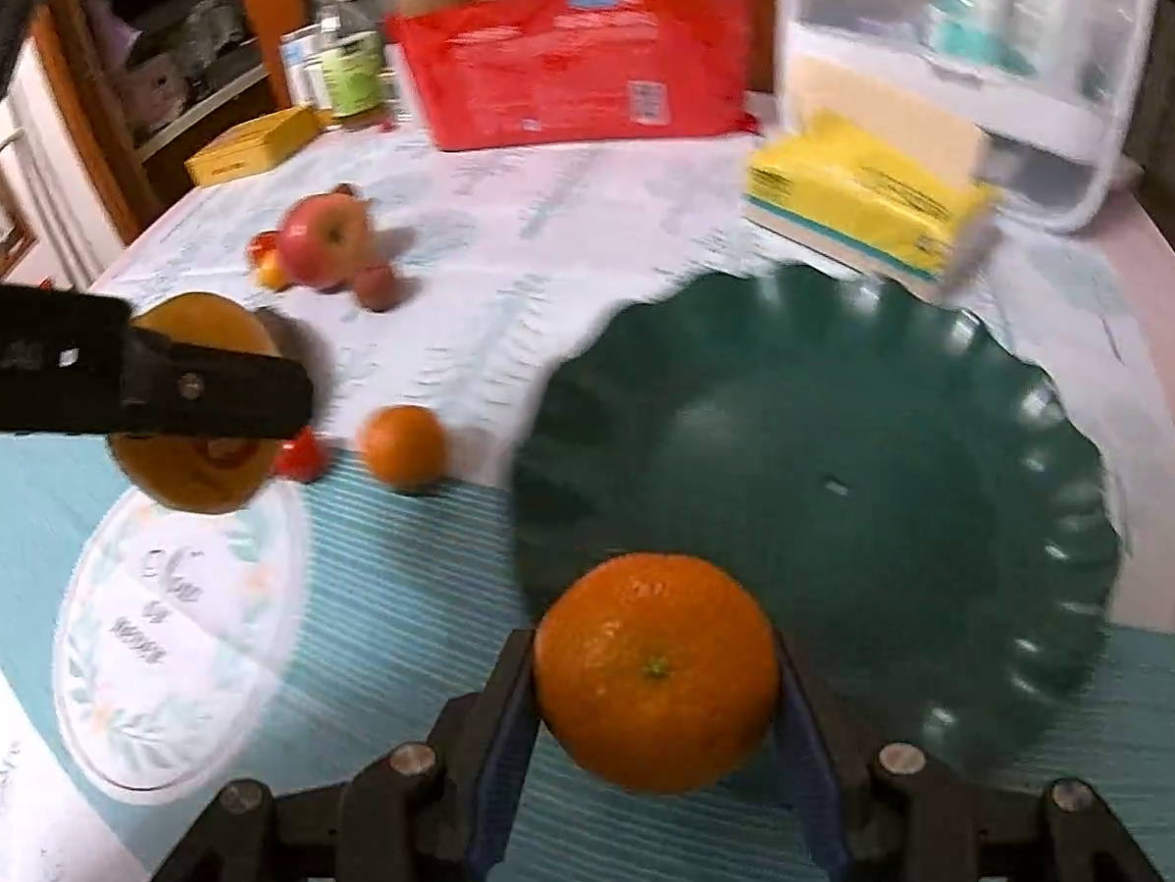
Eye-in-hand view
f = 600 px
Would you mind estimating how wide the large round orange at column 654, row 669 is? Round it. Looks like 4 cm.
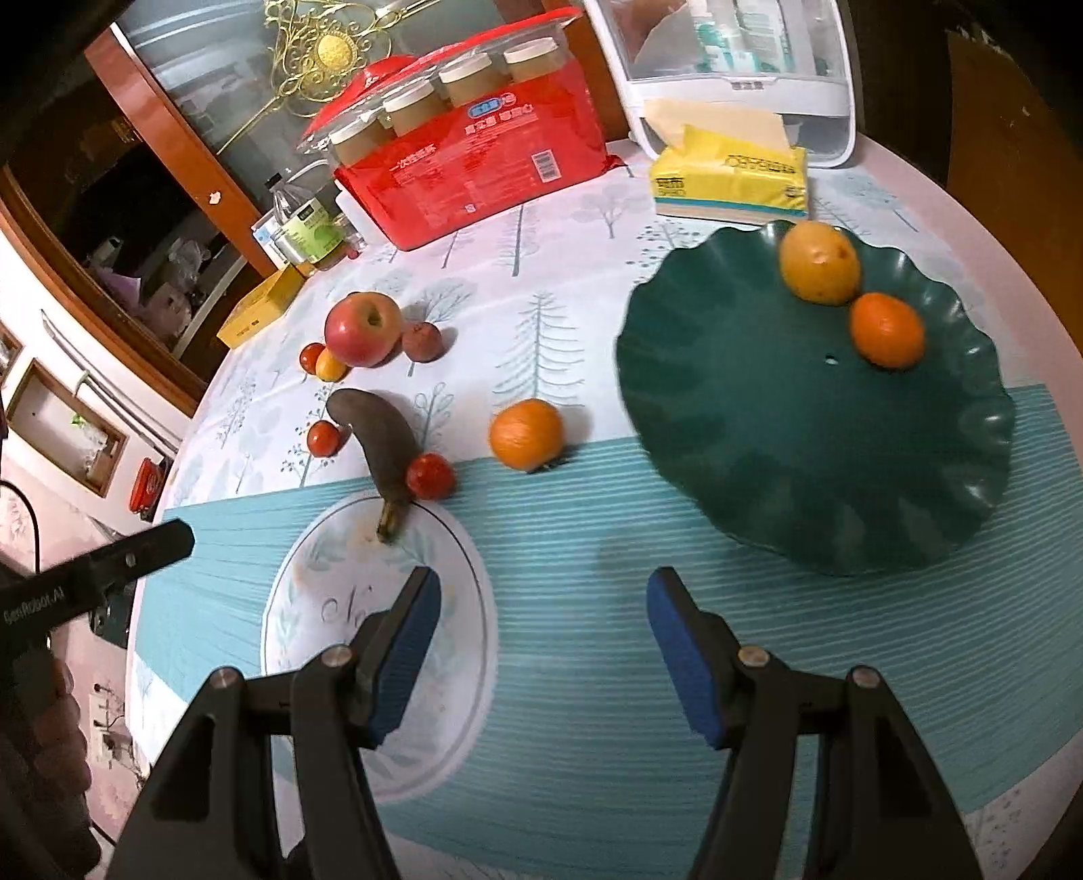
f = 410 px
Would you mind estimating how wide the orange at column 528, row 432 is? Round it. Looks like 4 cm.
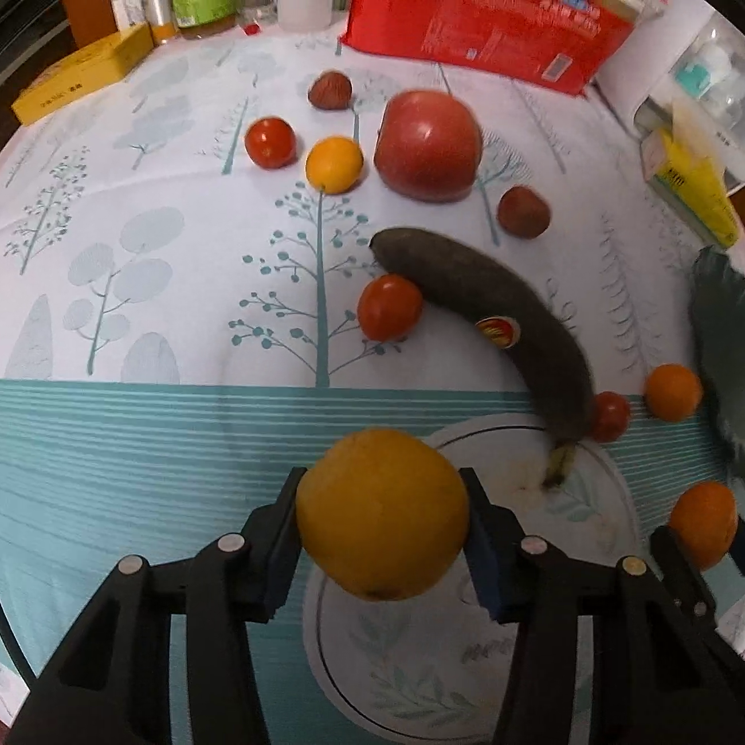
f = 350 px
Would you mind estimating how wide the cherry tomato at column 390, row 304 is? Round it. Looks like 3 cm.
